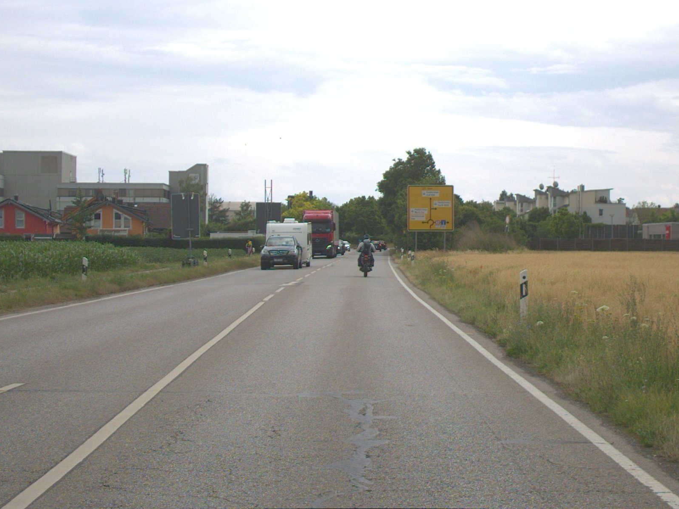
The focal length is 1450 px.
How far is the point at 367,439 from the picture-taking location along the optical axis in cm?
1134

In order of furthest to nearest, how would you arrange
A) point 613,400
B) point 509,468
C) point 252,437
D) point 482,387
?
point 482,387 → point 613,400 → point 252,437 → point 509,468

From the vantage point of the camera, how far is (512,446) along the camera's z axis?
434 inches

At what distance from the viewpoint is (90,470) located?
951cm

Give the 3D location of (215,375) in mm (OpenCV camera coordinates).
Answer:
(-1352, 1313, 15902)

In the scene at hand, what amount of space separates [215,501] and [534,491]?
6.53 feet

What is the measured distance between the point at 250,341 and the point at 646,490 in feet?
41.0

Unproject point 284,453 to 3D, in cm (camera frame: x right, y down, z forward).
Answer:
(-39, 141, 1038)

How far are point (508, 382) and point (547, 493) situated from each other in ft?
22.4

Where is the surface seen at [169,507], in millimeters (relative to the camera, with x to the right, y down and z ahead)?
(-960, 1424, 8236)

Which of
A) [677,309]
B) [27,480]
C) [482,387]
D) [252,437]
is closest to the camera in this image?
[27,480]

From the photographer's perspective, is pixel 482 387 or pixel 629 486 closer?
pixel 629 486

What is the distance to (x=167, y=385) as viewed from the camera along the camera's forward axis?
14568 millimetres

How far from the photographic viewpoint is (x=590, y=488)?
29.5ft

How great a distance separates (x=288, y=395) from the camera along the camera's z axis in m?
14.1

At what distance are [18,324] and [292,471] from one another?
54.8 feet

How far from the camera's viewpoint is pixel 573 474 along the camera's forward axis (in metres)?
9.62

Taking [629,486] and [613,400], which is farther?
[613,400]

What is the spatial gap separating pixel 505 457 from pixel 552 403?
362 centimetres

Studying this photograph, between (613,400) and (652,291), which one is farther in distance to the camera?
(652,291)

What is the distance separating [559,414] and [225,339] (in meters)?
8.66

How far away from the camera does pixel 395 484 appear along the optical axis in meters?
9.11

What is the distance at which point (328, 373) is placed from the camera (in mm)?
16394
